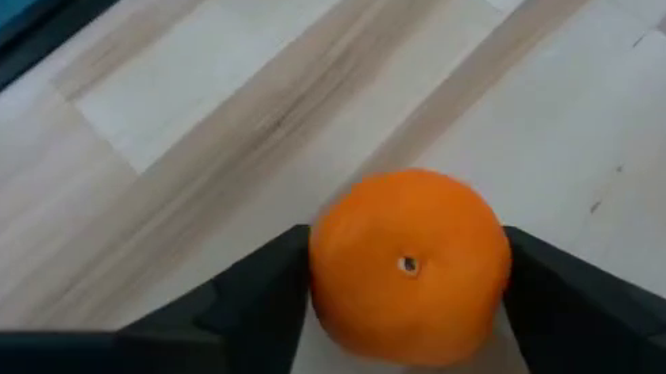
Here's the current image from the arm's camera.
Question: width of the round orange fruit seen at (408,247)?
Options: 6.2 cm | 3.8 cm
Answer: 3.8 cm

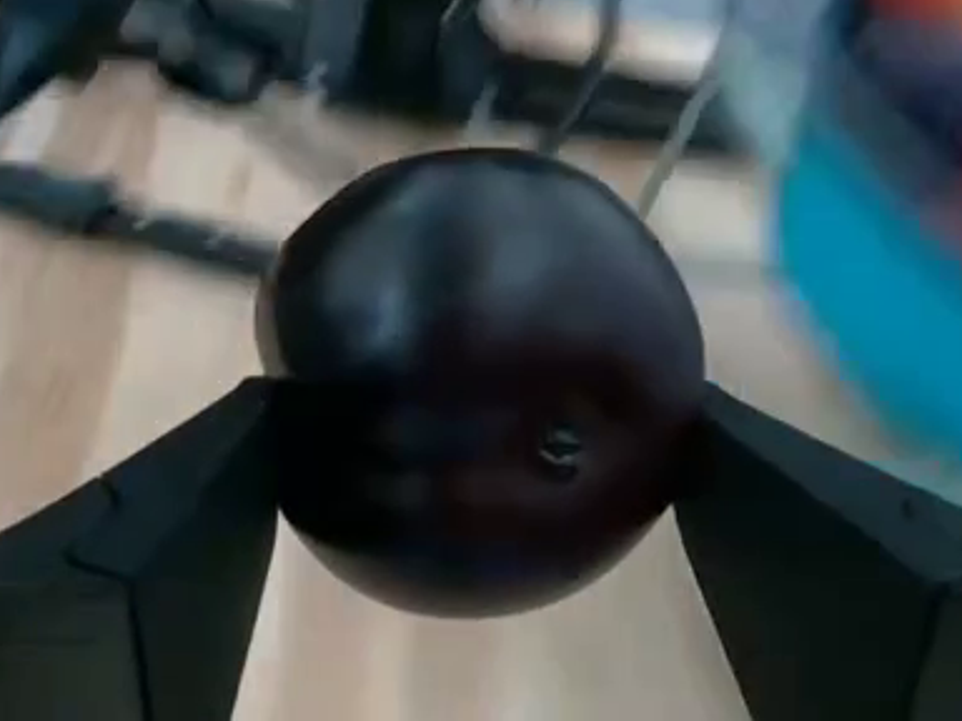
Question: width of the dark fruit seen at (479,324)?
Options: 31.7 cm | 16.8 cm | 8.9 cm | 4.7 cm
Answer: 4.7 cm

